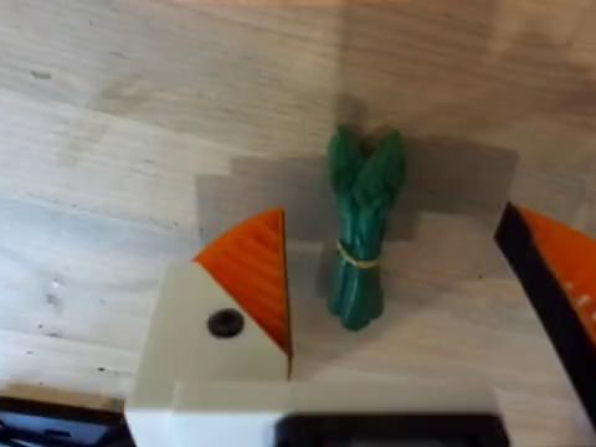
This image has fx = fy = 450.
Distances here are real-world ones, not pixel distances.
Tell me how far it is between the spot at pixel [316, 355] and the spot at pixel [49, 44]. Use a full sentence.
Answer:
distance from the spot at pixel [316, 355] to the spot at pixel [49, 44] is roughly 20.1cm
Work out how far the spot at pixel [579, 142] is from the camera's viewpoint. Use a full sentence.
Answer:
Measured from the camera, the spot at pixel [579, 142] is 20.7cm away.
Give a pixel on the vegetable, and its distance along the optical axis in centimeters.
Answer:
[360, 230], 20.2cm
